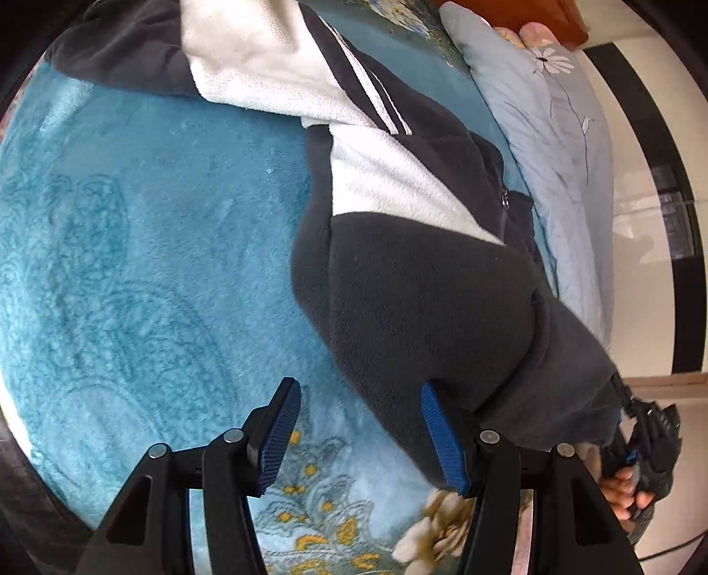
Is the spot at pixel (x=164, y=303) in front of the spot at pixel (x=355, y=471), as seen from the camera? yes
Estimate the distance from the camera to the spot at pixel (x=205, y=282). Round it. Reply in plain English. The z-distance from the camera to the spot at pixel (x=205, y=282) is 0.12 m.
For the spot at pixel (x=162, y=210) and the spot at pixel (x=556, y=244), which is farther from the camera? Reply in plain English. When the spot at pixel (x=162, y=210) and the spot at pixel (x=556, y=244) are compared by camera distance, the farther is the spot at pixel (x=556, y=244).
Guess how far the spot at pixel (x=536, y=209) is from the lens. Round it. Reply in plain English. Measured from the camera, the spot at pixel (x=536, y=209) is 0.42 m away.
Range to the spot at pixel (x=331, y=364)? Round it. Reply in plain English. In this image, the depth of the spot at pixel (x=331, y=364) is roughly 0.15 m.
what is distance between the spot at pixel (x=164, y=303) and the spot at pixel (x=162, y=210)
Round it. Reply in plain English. The actual distance between the spot at pixel (x=164, y=303) and the spot at pixel (x=162, y=210) is close to 0.05 m.
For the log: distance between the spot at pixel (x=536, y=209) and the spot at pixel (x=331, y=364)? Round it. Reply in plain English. The Euclidean distance from the spot at pixel (x=536, y=209) to the spot at pixel (x=331, y=364) measures 0.51 m.
